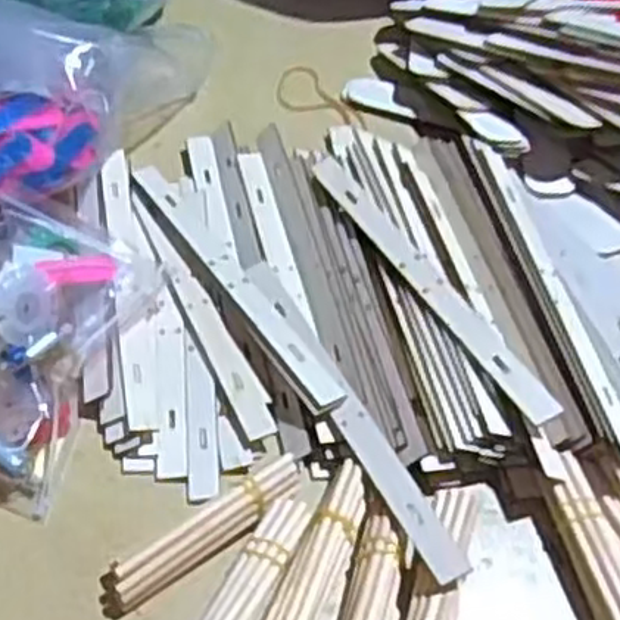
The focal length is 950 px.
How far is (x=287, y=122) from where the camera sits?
0.620 m

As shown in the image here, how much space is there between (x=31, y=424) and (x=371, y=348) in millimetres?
173

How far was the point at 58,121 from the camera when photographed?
0.491 metres

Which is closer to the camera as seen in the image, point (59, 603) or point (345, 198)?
point (59, 603)

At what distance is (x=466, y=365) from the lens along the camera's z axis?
47.6 centimetres

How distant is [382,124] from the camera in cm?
62.9

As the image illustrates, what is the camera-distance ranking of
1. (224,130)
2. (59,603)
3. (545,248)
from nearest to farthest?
(59,603) < (545,248) < (224,130)

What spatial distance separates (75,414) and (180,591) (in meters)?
0.106

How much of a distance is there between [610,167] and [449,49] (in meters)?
0.125

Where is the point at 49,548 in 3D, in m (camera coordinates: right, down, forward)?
(-0.119, 0.110, 0.417)

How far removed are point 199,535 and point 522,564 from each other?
14.7cm

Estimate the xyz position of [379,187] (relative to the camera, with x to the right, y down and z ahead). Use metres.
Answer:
(0.035, -0.066, 0.549)

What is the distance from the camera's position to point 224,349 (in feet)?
1.609

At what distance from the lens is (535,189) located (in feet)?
1.929

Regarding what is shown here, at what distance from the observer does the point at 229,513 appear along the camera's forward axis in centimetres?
42.4

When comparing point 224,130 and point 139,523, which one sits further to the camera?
point 224,130

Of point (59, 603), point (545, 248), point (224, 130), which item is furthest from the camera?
point (224, 130)

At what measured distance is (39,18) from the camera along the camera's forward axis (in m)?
0.504

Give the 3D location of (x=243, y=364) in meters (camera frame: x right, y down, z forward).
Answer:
(-0.035, 0.028, 0.485)

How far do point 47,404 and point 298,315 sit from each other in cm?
13.7

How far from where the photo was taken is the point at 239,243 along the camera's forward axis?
53.5 cm

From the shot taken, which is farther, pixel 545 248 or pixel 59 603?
pixel 545 248

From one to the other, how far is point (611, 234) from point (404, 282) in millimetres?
128
